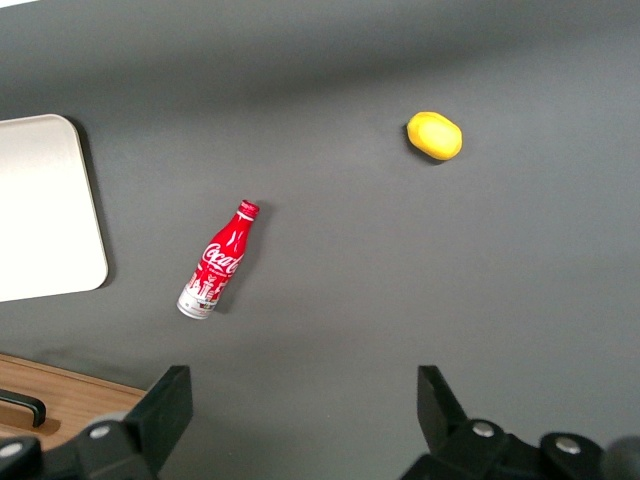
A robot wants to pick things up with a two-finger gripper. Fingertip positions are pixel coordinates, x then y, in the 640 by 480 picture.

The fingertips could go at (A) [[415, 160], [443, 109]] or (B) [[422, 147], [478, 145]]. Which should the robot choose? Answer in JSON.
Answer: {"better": "A", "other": "finger_hits_object"}

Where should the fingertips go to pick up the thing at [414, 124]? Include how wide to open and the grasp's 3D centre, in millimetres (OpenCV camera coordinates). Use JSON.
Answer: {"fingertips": [[419, 159], [446, 114]], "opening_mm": 72, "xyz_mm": [153, -148, 546]}

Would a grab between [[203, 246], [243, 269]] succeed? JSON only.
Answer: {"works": true}

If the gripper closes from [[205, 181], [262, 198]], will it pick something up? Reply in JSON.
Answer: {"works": false, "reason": "slips"}

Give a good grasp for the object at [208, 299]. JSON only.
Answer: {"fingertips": [[202, 246], [243, 270]]}

